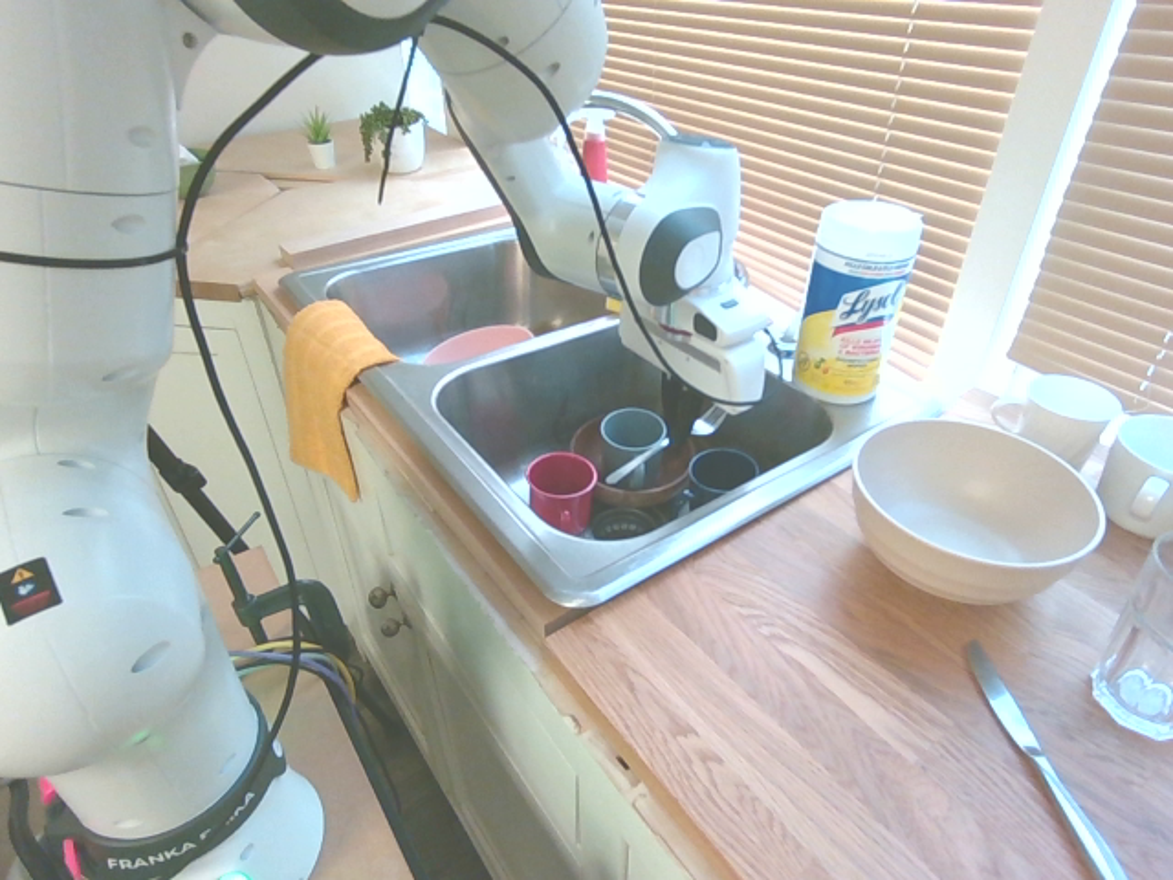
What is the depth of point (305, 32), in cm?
28.3
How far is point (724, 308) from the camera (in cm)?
70.3
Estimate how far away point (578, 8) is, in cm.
40.8
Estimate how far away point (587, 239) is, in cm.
62.5
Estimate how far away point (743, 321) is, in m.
0.696
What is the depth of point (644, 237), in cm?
59.4
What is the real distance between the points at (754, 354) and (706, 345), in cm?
4.7
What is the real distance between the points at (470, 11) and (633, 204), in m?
0.251
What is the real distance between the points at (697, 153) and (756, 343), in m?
0.190
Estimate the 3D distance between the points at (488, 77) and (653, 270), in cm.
22.5
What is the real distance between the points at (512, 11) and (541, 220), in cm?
25.9
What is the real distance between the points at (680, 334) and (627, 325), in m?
0.103
